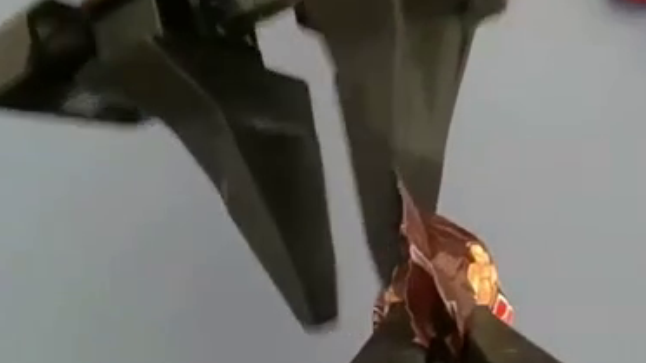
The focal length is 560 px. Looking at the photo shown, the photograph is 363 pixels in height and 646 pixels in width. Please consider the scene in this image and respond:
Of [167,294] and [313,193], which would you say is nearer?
[313,193]

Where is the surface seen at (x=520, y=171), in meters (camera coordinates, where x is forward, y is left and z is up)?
(0.323, -0.117, 0.006)

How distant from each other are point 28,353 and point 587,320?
26.8cm

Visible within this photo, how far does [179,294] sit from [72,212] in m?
0.071

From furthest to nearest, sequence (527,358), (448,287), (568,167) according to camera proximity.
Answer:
(568,167)
(448,287)
(527,358)

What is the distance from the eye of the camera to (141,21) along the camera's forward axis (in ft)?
0.454

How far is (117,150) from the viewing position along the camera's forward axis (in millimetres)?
318

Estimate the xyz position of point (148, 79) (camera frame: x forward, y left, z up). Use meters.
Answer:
(0.136, 0.039, 0.023)

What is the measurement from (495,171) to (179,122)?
22.6cm

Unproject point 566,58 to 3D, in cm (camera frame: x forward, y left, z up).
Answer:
(37.5, -16.8, 8.5)

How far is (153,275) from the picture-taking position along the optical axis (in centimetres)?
28.0

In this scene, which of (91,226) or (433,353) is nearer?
(433,353)

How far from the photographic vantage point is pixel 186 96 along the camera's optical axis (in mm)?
136

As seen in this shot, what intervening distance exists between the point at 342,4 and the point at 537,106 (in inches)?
10.63

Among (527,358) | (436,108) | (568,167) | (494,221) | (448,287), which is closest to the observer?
(527,358)

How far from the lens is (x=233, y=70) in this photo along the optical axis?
14.9cm

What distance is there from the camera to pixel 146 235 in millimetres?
291

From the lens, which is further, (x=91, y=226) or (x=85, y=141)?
(x=85, y=141)

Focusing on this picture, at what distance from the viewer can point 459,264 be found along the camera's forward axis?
0.371ft

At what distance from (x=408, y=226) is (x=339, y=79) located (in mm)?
34

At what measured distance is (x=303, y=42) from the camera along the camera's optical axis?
1.203 feet

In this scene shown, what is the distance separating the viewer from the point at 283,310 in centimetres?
27.2

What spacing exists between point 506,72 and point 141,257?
0.249m
